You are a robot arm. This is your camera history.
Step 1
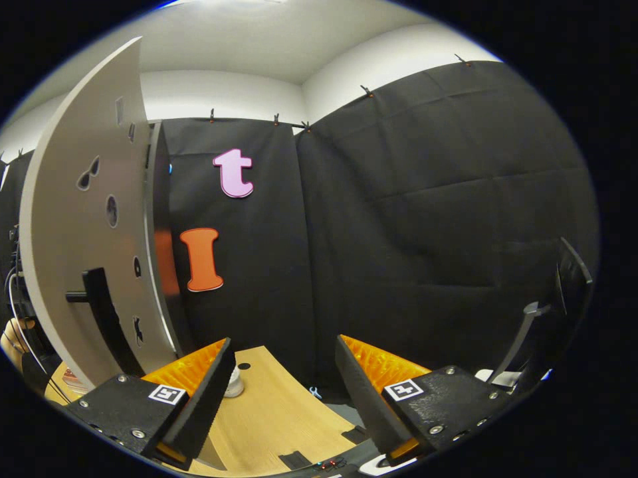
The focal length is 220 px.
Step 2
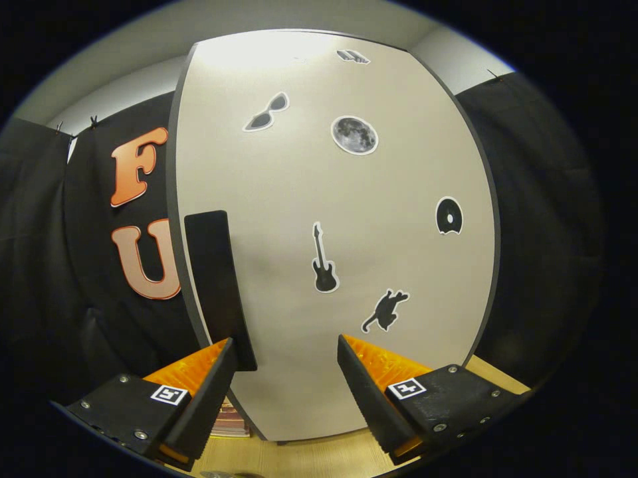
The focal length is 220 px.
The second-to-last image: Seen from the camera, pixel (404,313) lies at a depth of 346 millimeters.
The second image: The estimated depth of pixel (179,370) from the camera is 74 millimeters.
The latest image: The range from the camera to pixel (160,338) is 531 millimeters.
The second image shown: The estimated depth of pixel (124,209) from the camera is 468 millimeters.
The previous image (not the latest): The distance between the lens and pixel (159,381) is 55 millimeters.
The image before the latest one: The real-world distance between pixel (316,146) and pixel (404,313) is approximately 487 millimeters.
